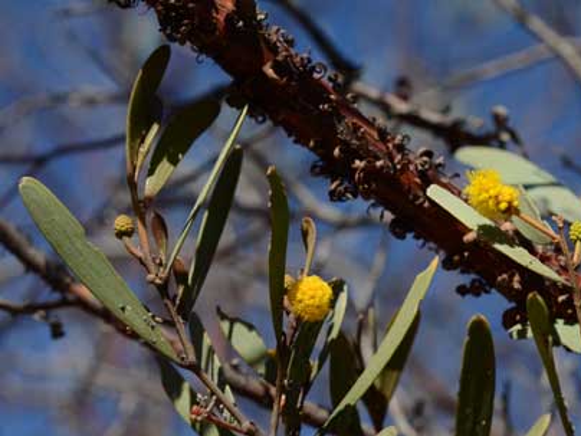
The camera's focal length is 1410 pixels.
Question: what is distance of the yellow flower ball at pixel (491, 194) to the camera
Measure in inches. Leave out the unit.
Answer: 7.9

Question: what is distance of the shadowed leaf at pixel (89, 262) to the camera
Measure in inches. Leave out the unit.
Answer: 7.6

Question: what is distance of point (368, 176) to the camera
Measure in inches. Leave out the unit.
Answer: 8.4

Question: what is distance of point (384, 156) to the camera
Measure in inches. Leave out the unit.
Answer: 8.5

